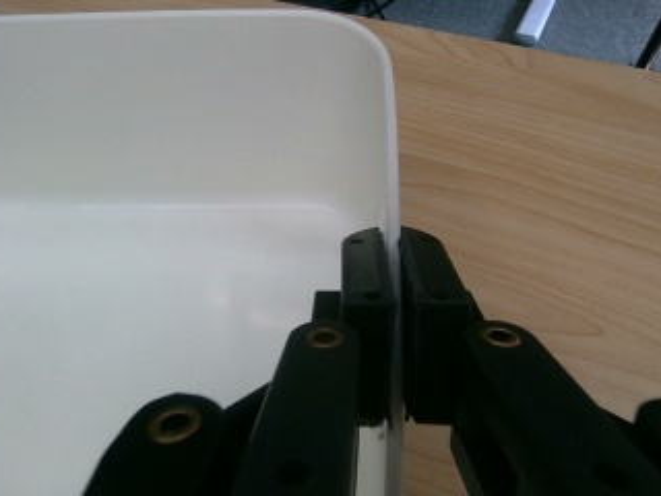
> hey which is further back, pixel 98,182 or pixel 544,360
Pixel 98,182
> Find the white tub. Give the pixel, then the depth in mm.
143,156, 212 millimeters
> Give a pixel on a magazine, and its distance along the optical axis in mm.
Can't see any magazine
